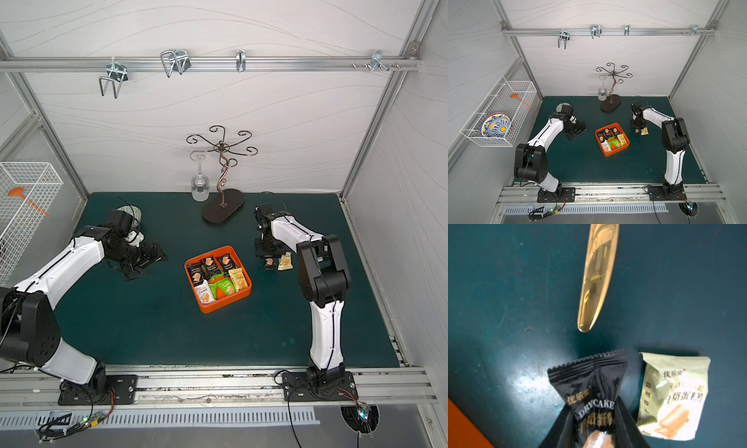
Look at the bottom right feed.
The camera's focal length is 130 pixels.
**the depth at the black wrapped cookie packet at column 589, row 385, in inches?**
3.0in, roughly.

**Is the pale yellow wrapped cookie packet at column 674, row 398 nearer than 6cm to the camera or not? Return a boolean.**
False

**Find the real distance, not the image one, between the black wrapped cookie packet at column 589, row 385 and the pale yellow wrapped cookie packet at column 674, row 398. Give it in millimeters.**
Close to 70mm.

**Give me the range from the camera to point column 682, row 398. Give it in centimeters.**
Depth: 10.3cm.

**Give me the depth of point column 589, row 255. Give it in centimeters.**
That's 8.1cm.

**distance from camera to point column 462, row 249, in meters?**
The depth is 0.074m.

